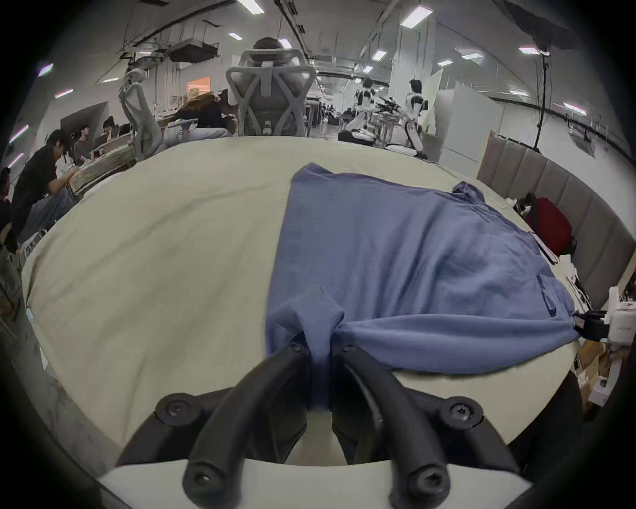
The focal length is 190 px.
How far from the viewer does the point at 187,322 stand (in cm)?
11.6

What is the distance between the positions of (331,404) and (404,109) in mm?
3209

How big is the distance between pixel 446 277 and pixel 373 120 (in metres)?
4.078

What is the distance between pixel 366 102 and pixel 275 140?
314.2cm

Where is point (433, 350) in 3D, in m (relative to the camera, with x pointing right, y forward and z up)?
(0.084, 0.111, -0.070)

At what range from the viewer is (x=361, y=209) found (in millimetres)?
262

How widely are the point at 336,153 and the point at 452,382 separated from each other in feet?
2.170

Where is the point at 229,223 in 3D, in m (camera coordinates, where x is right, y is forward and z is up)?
(-0.110, 0.214, 0.039)

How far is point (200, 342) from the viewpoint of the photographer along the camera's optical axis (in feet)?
0.352

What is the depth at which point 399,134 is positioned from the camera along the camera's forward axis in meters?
2.825

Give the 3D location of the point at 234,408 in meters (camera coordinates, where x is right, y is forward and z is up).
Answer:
(-0.028, 0.046, -0.052)

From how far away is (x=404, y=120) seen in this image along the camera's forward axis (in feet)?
7.375

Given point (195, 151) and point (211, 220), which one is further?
point (195, 151)

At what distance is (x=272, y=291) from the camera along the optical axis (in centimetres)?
14.9

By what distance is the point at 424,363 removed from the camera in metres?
0.109

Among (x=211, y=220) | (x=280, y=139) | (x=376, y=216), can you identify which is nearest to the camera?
(x=211, y=220)

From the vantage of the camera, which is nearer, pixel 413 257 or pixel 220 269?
pixel 220 269

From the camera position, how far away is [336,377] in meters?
0.080

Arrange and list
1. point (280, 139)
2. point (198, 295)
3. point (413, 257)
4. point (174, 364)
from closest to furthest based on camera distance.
point (174, 364) → point (198, 295) → point (413, 257) → point (280, 139)

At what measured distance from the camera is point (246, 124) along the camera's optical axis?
0.992 meters

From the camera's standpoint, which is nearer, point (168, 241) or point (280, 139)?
point (168, 241)

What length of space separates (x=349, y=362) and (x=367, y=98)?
3.924 metres

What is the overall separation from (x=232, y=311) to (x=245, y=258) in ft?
0.189
